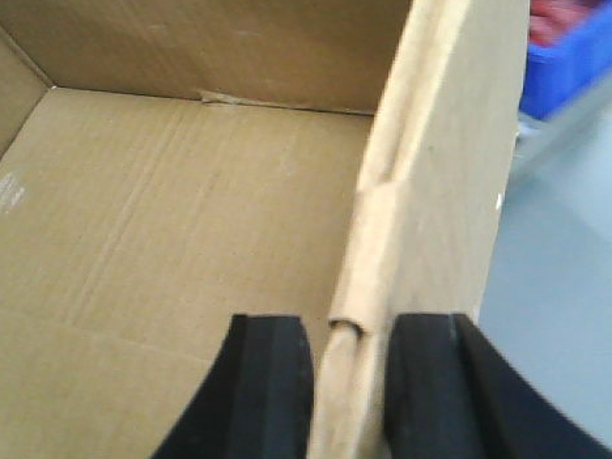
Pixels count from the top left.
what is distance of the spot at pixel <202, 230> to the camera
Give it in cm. Maybe 35 cm.
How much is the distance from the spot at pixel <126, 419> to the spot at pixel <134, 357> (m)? ~0.03 m
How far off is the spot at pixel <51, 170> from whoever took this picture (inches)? 15 in.
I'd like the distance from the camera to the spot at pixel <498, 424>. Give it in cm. Somewhere near 8 cm.
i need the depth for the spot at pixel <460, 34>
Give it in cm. 13 cm from the camera.
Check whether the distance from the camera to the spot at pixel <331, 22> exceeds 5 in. yes
